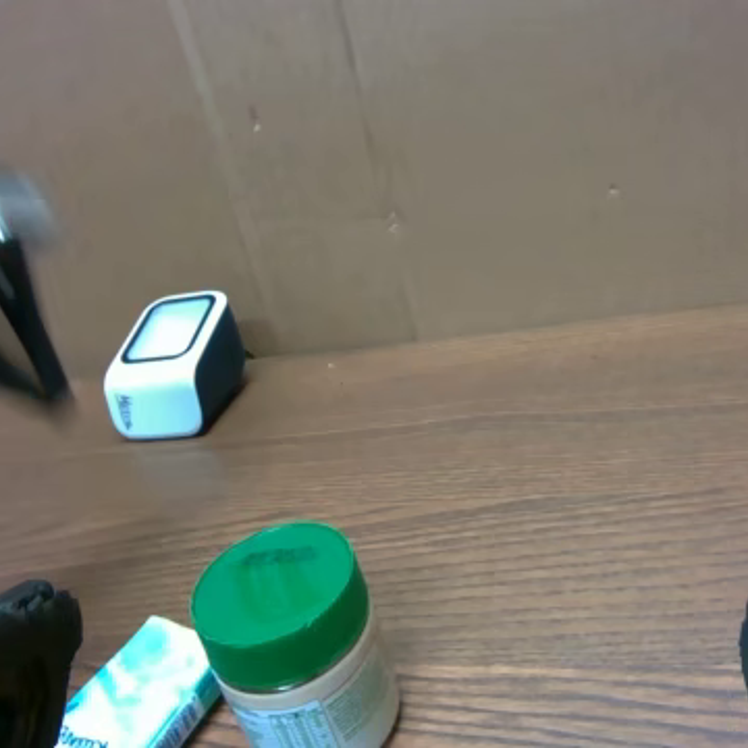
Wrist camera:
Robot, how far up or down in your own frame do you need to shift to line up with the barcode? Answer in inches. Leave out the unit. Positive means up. -7
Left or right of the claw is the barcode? left
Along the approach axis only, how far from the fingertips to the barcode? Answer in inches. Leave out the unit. 5
